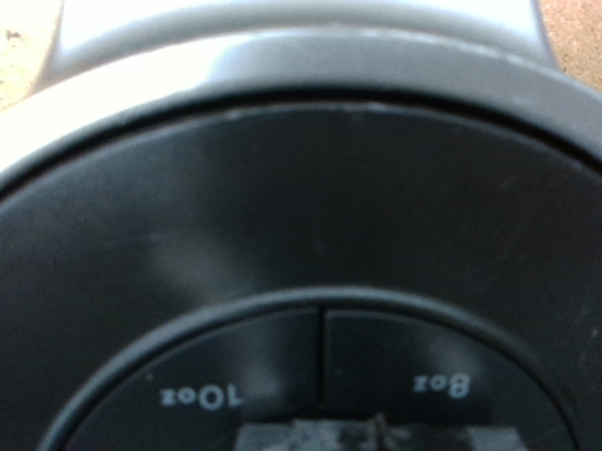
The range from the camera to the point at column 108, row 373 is 2.4 in.
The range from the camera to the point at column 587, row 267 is 2.4 in.
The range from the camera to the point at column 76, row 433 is 2.5 in.
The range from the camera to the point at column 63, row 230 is 2.2 in.
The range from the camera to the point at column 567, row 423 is 2.7 in.
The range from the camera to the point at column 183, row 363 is 2.4 in.
